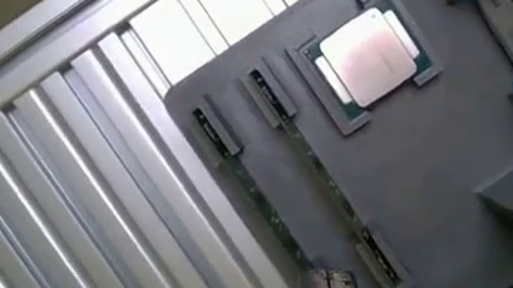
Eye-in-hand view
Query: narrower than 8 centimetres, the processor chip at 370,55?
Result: yep
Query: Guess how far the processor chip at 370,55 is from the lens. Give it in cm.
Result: 30.7 centimetres
